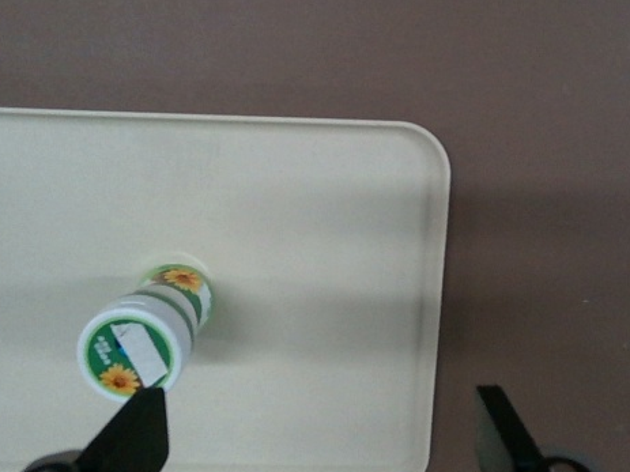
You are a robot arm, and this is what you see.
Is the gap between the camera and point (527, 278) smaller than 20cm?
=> Nope.
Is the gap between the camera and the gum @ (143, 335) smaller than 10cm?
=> Nope.
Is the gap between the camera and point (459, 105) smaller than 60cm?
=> Yep.
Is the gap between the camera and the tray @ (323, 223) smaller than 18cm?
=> Nope.
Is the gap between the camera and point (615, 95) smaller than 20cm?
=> Nope.
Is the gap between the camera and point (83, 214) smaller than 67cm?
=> Yep.
